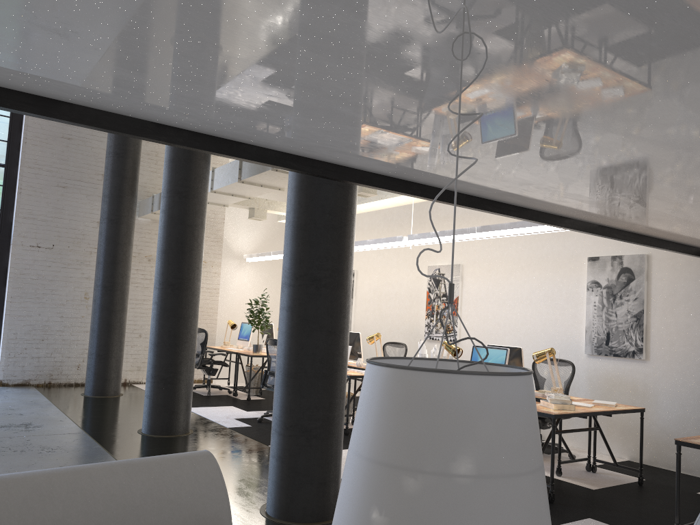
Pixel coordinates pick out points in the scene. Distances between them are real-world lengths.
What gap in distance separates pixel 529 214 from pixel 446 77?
2.47 metres

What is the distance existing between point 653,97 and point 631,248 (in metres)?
5.29

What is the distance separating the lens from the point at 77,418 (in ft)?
24.4

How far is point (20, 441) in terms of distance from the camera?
6026mm

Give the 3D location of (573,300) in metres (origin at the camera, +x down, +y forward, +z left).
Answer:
(0.36, 7.60, -2.81)

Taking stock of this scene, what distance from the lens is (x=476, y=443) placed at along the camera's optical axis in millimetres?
1029

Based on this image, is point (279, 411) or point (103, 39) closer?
point (103, 39)

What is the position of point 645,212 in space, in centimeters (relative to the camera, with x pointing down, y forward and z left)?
(-42, 431, -210)

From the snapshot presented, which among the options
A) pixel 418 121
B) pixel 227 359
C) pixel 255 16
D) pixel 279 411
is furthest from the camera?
pixel 227 359

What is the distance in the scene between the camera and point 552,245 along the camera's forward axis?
7.94 metres

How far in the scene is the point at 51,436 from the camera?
635 cm

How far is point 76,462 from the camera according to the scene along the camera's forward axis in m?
5.38

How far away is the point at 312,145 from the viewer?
10.2 feet

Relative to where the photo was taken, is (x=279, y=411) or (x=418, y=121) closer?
(x=418, y=121)

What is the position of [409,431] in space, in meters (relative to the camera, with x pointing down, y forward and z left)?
(0.28, 1.05, -0.10)

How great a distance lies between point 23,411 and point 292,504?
16.7 ft

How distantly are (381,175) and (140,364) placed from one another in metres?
8.63

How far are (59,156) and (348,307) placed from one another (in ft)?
26.1

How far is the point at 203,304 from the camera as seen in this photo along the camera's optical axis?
1166cm

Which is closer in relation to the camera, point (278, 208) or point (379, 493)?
point (379, 493)

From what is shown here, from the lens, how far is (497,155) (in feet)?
10.1

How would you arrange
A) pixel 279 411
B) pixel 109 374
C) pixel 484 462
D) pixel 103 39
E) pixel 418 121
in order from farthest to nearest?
pixel 109 374, pixel 279 411, pixel 418 121, pixel 103 39, pixel 484 462

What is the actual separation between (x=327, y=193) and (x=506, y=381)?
3.36 meters
